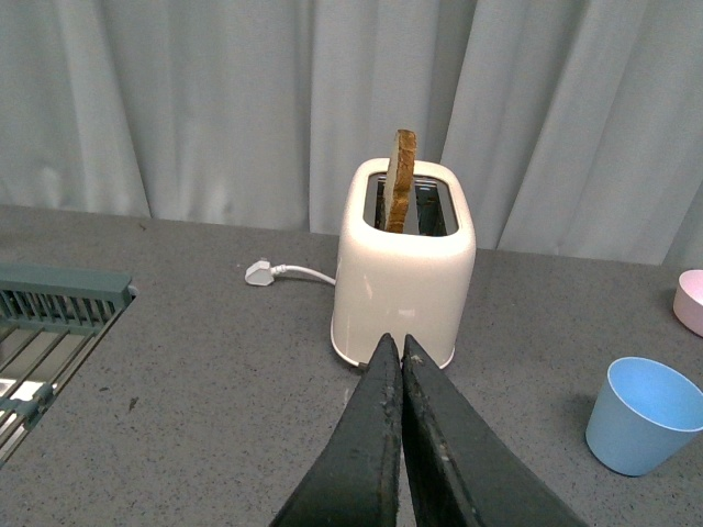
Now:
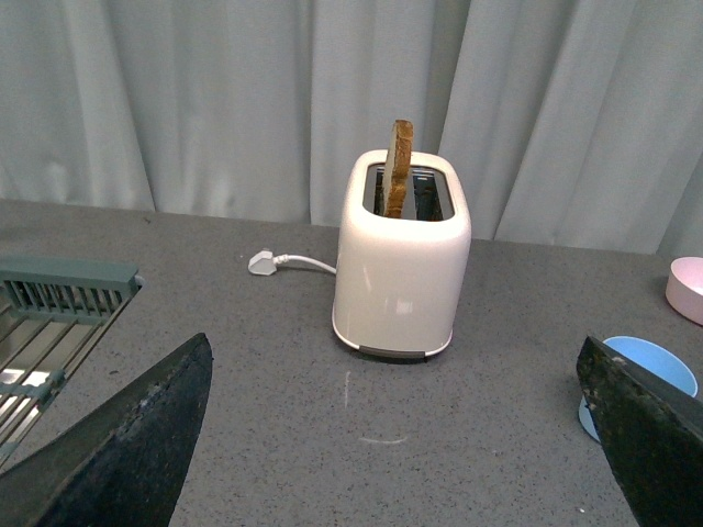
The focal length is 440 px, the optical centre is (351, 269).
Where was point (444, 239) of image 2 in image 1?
[447, 255]
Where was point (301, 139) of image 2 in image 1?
[300, 146]
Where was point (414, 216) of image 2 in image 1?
[416, 229]
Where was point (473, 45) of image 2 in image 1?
[478, 51]
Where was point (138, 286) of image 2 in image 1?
[132, 296]
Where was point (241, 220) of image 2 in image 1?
[238, 226]
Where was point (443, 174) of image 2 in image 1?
[446, 184]
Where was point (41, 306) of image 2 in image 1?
[31, 316]
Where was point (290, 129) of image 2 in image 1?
[289, 134]
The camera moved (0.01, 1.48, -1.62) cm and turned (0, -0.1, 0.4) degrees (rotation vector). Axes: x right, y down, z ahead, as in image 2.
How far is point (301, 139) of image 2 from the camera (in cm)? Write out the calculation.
Same point in image 1: (300, 146)
Lens distortion: small
Without the rotation = (300, 146) rotated by (0, 0.1, -0.4) degrees = (300, 146)
Parallax in y = 146 − 139 = 7 px, too small to triangulate
Depth ≈ 66.9 cm
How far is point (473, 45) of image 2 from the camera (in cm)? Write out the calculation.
Same point in image 1: (478, 51)
Lens distortion: small
Without the rotation = (478, 51) rotated by (0, 0.1, -0.4) degrees = (477, 50)
Parallax in y = 50 − 45 = 5 px, too small to triangulate
Depth ≈ 55.7 cm
